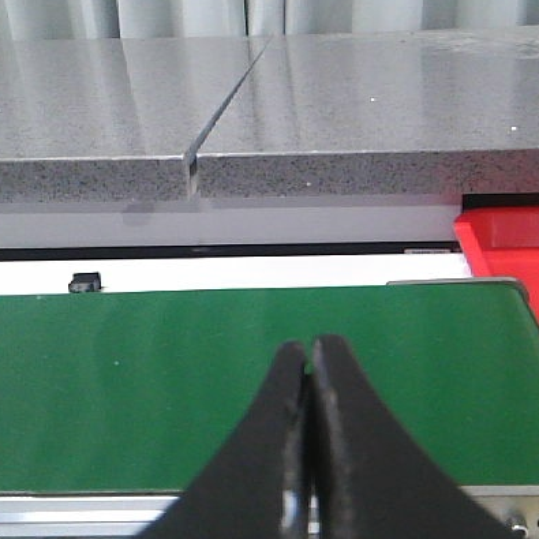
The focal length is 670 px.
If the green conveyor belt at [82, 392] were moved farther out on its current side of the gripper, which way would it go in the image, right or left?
Left.
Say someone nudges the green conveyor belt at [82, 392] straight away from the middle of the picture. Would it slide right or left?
Left.
